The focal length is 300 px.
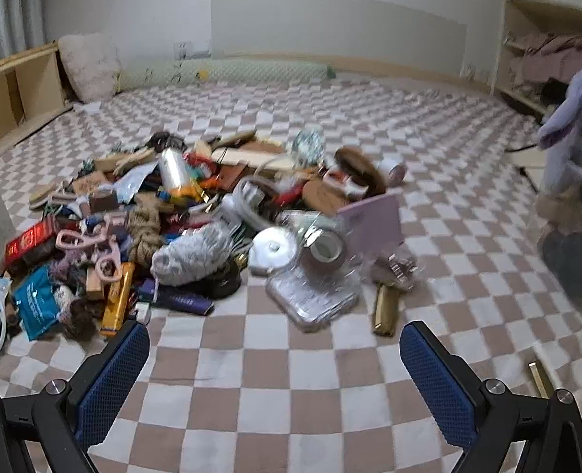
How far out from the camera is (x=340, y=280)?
1.005ft

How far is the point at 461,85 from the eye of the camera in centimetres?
114.9

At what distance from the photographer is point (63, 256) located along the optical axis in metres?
0.29

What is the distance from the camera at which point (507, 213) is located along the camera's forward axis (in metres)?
0.42

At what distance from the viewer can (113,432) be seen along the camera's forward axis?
163mm

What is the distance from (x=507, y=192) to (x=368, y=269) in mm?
409

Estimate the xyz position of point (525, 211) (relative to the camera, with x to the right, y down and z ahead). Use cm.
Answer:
(45.5, -5.0, 43.8)

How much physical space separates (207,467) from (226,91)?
103.3cm

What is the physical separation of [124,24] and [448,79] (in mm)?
1531

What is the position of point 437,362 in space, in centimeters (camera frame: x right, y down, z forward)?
(4.7, 4.0, 8.0)

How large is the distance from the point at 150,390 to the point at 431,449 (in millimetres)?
230

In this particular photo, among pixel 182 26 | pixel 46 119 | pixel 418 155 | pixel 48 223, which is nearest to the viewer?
pixel 48 223

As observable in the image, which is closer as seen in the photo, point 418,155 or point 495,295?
point 495,295

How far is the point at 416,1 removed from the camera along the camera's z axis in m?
0.91

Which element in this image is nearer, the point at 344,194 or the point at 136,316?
the point at 136,316

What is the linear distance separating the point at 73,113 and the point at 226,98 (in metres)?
0.60

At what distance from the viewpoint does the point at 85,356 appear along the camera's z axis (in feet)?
0.71

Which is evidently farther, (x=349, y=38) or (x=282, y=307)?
(x=349, y=38)

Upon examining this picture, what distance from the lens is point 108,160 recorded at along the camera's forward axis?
0.48 metres

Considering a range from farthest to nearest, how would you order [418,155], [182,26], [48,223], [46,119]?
[182,26] > [46,119] > [418,155] > [48,223]

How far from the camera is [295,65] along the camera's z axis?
3.395ft

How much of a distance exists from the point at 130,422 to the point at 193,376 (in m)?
0.07

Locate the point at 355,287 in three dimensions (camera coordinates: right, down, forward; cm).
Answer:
(6.7, 5.3, 30.2)
